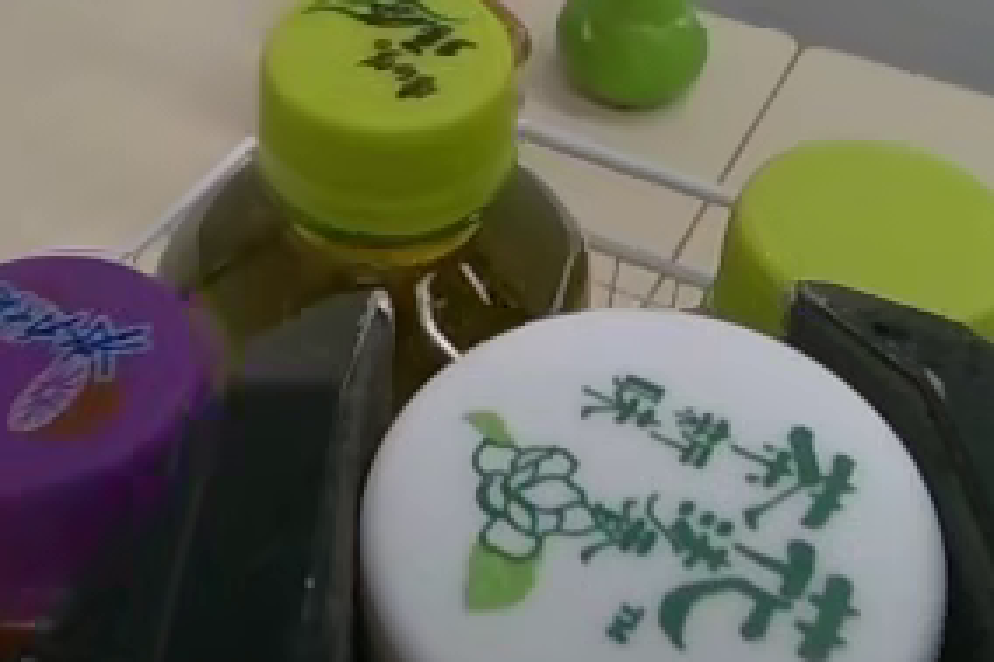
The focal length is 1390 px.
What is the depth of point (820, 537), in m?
0.070
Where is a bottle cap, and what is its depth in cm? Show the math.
Pixel: (386, 75)
Opposite edges: (260, 108), (512, 108)
Apparent size = 512 − 260 = 252 px
Real size ≈ 3.0 cm
Distance from the camera = focal length × real size ÷ apparent size = 1390 × 3.0 ÷ 252 = 16.5 cm
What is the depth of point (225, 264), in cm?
17.9
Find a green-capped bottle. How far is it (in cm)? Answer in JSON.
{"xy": [386, 180], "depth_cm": 16.4}
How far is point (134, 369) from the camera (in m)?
0.129
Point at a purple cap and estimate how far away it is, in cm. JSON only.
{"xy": [29, 404], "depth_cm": 12.5}
